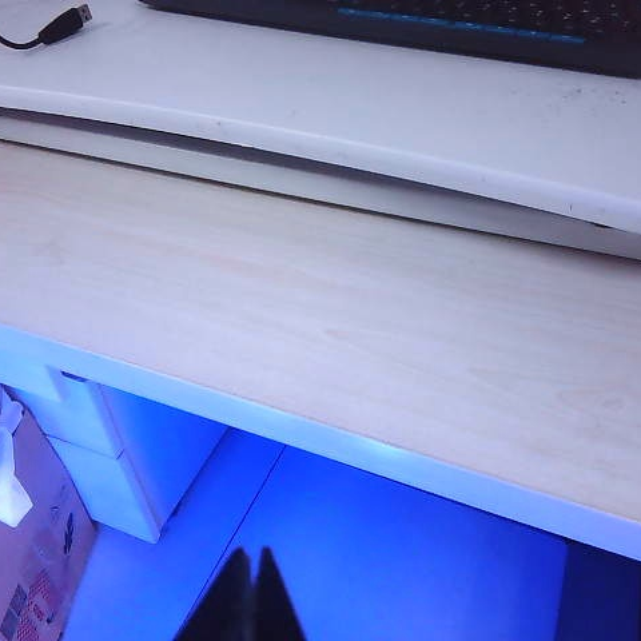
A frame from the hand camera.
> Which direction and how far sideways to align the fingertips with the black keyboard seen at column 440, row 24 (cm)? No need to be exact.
Roughly 9 cm to the right for the black keyboard seen at column 440, row 24.
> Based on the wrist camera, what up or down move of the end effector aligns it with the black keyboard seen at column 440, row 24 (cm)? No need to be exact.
Should be 3 cm up.
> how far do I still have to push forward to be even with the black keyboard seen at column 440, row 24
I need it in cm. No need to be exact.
Roughly 41 cm ahead of the tips.
